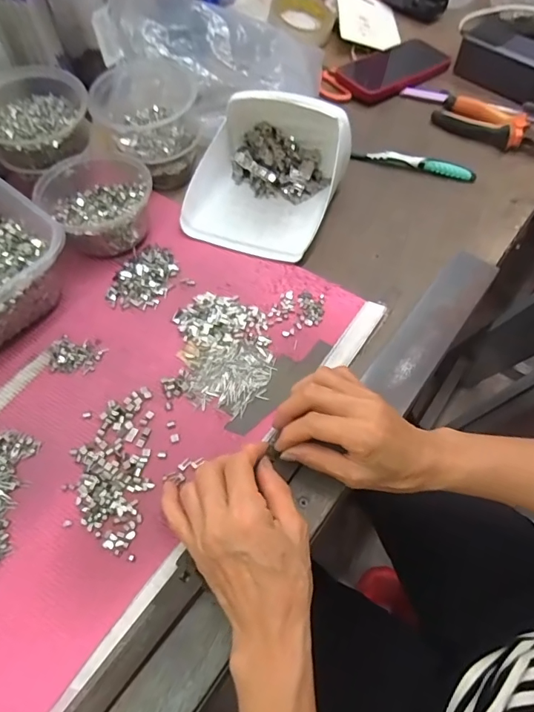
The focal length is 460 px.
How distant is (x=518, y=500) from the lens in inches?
13.81

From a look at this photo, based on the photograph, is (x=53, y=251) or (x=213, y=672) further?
(x=53, y=251)

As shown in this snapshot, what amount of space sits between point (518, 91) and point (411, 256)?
329 millimetres

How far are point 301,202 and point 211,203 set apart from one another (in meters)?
0.103

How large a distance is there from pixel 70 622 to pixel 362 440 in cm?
24.3

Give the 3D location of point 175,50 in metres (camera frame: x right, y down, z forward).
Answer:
(-0.109, -0.363, 0.580)

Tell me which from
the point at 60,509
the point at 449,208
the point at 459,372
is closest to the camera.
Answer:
the point at 60,509

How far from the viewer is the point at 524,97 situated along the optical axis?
2.074 ft

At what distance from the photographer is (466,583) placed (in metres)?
0.489

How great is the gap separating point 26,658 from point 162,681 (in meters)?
0.094

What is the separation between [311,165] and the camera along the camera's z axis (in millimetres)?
558

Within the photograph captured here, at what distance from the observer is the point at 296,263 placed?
0.488m

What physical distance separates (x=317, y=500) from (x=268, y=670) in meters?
0.133

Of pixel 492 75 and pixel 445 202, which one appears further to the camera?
pixel 492 75

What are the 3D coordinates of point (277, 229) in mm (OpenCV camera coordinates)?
(12, -138, 519)

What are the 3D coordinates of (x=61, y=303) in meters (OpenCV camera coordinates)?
(-0.207, -0.052, 0.475)

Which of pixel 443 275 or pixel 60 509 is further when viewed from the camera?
pixel 443 275

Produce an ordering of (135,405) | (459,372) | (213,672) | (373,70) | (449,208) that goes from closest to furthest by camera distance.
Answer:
(213,672), (135,405), (449,208), (373,70), (459,372)

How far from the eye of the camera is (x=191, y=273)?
48.7 centimetres

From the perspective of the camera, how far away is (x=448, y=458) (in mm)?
343

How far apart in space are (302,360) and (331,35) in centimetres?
58.6

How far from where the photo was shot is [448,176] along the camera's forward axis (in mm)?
568

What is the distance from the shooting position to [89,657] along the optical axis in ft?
1.002
